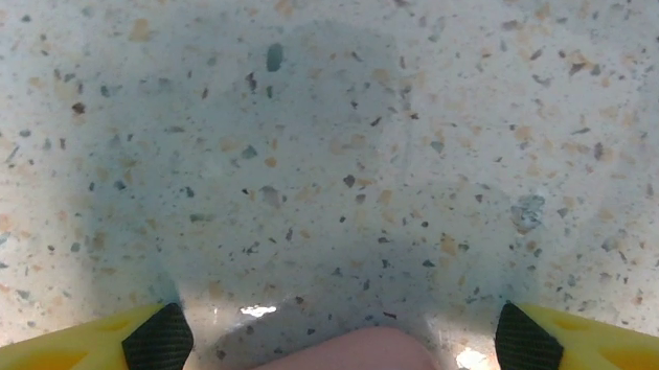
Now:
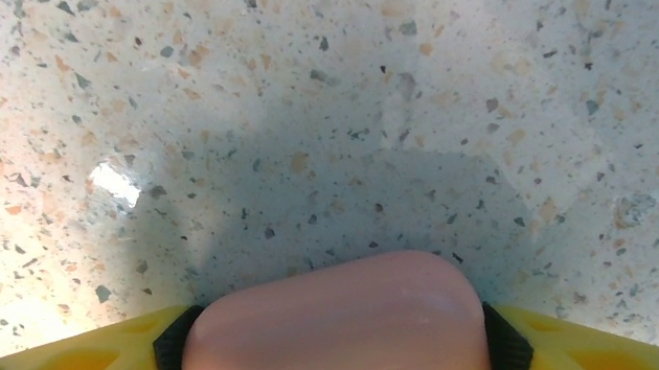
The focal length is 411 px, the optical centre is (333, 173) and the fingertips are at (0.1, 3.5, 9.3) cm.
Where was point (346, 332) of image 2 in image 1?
out of view
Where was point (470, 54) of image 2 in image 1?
[309, 150]
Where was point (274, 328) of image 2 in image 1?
out of view
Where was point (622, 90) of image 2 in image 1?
[456, 122]
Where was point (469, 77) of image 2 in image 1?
[318, 168]
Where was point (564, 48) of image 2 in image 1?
[385, 112]
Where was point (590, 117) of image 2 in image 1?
[441, 155]
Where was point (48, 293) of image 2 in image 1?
out of view
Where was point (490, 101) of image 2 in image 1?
[346, 179]
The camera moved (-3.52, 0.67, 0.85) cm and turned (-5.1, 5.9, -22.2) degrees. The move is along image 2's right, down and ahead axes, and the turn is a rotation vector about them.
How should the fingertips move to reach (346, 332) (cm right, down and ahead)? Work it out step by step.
Same point in image 1: out of view, so can't triangulate
Depth by eye ≈ 7.4 cm
Right of the camera = (x - centre x) · depth / focal length = (346 - 333) · 7.4 / 411 = 0.2 cm
Down from the camera = (y - centre y) · depth / focal length = (332 - 173) · 7.4 / 411 = 2.9 cm
From the fingertips = (right, down, depth) - fingertips = (0.2, 2.9, 7.4) - (0.1, 3.5, 9.3) = (0.1, -0.6, -1.9) cm
Would closing now pinch that exact spot? maybe
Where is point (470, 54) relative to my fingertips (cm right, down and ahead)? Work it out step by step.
Same point in image 1: (309, 150)
Lens distortion: small
Corrected for the turn = (309, 150) rotated by (5.1, -5.9, 22.2) degrees = (285, 98)
Disparity in x = 285 - 470 = -185 px
Pixels from centre = 285 - 333 = -48 px
Depth = (focal length · move right - pixels from centre · move ahead) / disparity = (411 · (-3.52) - (-48) · 0.85) / (-185) = (-1446.72 - (-40.8)) / (-185) = -1405.92 / (-185) = 7.6 cm
Right of the camera = (x - centre x) · depth / focal length = (470 - 333) · 7.6 / 411 = 2.5 cm
Down from the camera = (y - centre y) · depth / focal length = (54 - 173) · 7.6 / 411 = -2.2 cm
From the fingertips = (right, down, depth) - fingertips = (2.5, -2.2, 7.6) - (0.1, 3.5, 9.3) = (2.4, -5.7, -1.7) cm
Would closing now pinch that exact spot? no
